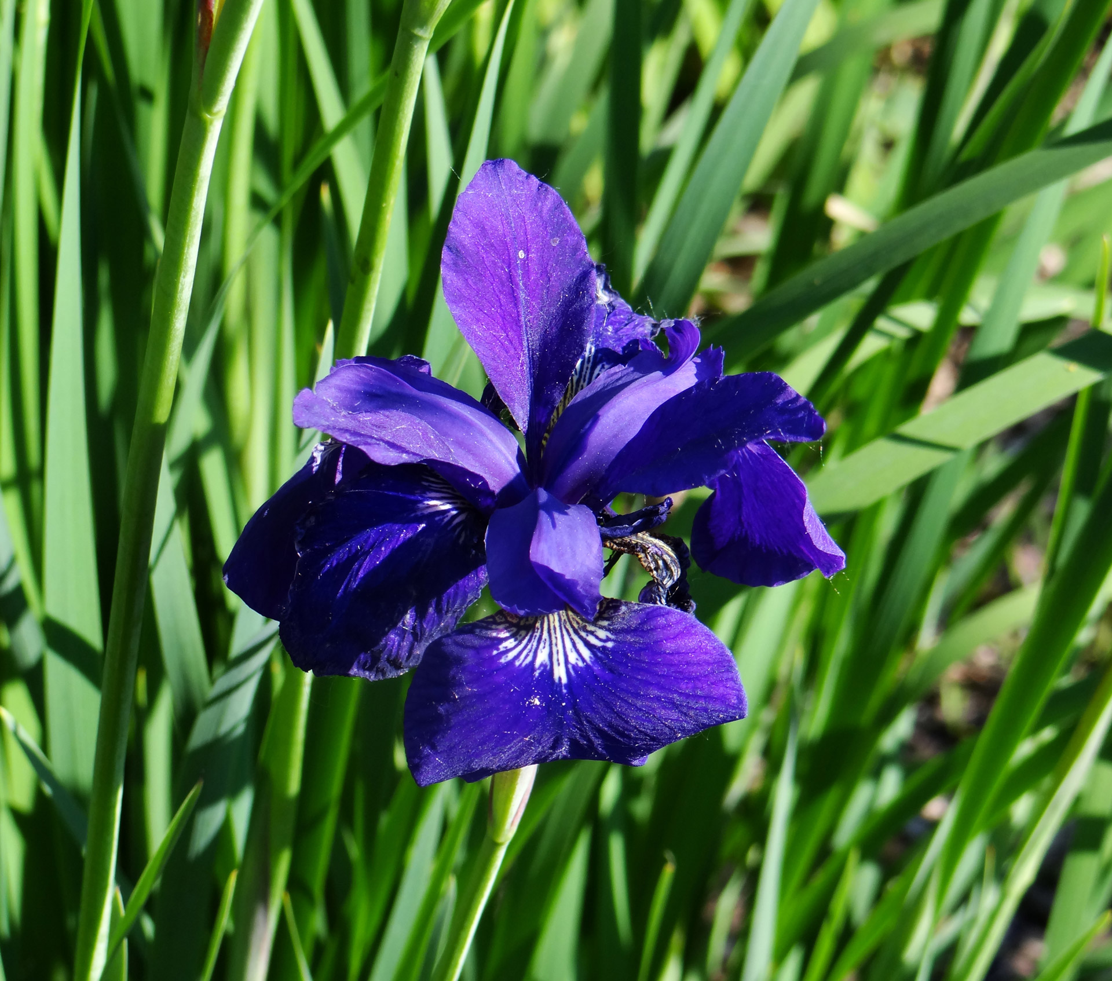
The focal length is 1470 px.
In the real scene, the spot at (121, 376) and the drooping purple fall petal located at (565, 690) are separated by 153mm, point to point.
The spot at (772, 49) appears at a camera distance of 282mm.
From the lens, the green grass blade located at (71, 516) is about 269mm away.
